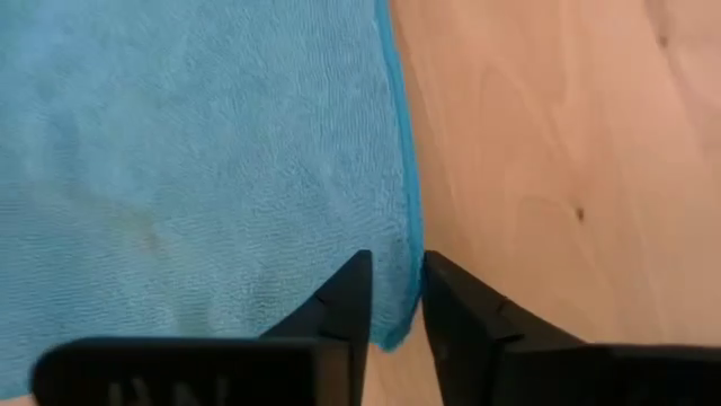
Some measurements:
Input: How far away is the limp teal towel at [208, 164] from the hand's fingertips in centimetres? Digits only.
Output: 9.8
